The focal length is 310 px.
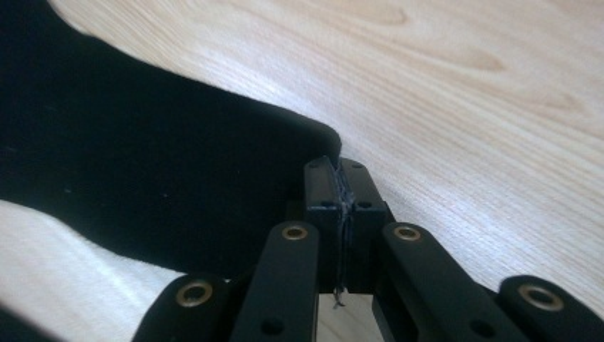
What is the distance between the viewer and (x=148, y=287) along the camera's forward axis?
0.373 feet

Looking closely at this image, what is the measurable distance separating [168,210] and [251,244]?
30 mm

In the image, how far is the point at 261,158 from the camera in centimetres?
11.1

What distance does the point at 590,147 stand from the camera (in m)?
0.131

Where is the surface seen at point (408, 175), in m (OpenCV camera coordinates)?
(0.044, 0.002, 0.127)

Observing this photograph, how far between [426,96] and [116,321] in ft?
0.504

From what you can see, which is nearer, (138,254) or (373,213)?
(373,213)

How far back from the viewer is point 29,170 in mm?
128

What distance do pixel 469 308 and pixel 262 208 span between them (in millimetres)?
65

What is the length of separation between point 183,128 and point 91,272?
6.4cm

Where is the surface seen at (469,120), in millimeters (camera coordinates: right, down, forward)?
(74, -22, 135)

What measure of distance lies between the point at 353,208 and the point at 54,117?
0.140 meters

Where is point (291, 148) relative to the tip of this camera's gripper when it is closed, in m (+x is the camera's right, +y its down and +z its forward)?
(-0.013, -0.014, 0.000)

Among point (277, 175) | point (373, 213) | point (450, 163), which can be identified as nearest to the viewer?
point (373, 213)

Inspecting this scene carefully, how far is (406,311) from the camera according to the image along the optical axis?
6.2 cm

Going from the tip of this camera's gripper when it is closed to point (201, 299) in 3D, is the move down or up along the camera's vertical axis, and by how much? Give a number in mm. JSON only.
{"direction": "down", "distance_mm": 17}

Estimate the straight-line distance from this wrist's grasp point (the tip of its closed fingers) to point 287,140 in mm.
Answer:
23

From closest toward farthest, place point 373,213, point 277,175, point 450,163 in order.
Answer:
point 373,213
point 277,175
point 450,163

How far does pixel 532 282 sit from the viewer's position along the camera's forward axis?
0.058 m

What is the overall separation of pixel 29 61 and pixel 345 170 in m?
0.159

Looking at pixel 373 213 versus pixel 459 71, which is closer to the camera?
pixel 373 213

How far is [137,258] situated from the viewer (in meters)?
0.117

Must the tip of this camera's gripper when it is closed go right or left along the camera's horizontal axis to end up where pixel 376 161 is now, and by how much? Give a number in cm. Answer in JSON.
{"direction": "right", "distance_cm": 2.3}

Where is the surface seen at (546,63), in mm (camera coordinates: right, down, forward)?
(115, -51, 145)

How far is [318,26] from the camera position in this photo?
152mm

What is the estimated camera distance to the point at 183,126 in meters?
0.118
